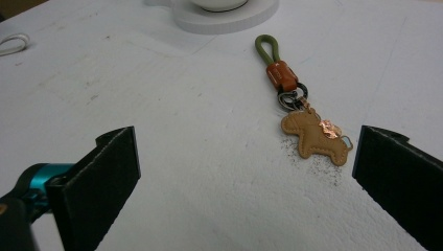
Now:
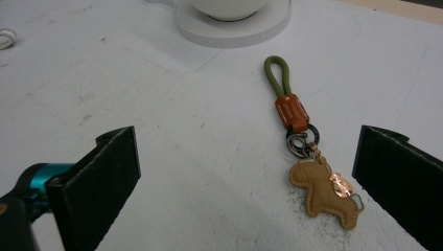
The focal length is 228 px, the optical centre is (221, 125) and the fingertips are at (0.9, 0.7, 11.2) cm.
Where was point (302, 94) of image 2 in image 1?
[291, 63]
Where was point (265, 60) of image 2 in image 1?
[256, 38]
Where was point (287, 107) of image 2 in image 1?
[276, 70]
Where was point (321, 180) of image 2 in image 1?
[311, 126]
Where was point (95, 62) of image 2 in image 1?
[101, 54]
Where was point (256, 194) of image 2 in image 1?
[251, 144]
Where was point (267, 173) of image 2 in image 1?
[261, 127]
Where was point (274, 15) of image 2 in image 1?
[263, 2]
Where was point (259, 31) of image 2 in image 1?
[250, 16]
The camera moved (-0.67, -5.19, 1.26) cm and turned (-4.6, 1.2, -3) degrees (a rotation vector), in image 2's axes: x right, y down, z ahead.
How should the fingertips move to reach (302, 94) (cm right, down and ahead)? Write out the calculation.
In image 1: (291, 63)
Lens distortion: small
Without the rotation = (291, 63) rotated by (4.6, -1.2, 3) degrees = (291, 47)
Disparity in y = 47 - 94 = -47 px
Pixels from centre = 47 - 125 = -78 px
Depth = (focal length × move down - pixels from centre × move ahead) / disparity = (228 × (-5.19) - (-78) × 1.26) / (-47) = (-1183.32 - (-98.28)) / (-47) = -1085.04 / (-47) = 23.1 cm
Right of the camera = (x - centre x) × depth / focal length = (302 - 221) × 23.1 / 228 = 8.2 cm
Down from the camera = (y - centre y) × depth / focal length = (94 - 125) × 23.1 / 228 = -3.1 cm
From the fingertips = (right, down, depth) - fingertips = (8.2, -3.1, 23.1) - (0.9, 0.7, 11.2) = (7.3, -3.8, 11.9) cm
Would the fingertips close on that exact spot? no
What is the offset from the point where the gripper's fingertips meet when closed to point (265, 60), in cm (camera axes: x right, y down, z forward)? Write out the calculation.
In image 1: (256, 38)
Lens distortion: small
Without the rotation = (256, 38) rotated by (4.6, -1.2, 3) degrees = (257, 19)
Disparity in y = 19 - 60 = -41 px
Pixels from centre = 19 - 125 = -106 px
Depth = (focal length × move down - pixels from centre × move ahead) / disparity = (228 × (-5.19) - (-106) × 1.26) / (-41) = (-1183.32 - (-133.56)) / (-41) = -1049.76 / (-41) = 25.6 cm
Right of the camera = (x - centre x) × depth / focal length = (265 - 221) × 25.6 / 228 = 4.9 cm
Down from the camera = (y - centre y) × depth / focal length = (60 - 125) × 25.6 / 228 = -7.3 cm
From the fingertips = (right, down, depth) - fingertips = (4.9, -7.3, 25.6) - (0.9, 0.7, 11.2) = (4.0, -8.0, 14.4) cm
Would the fingertips close on that exact spot? no
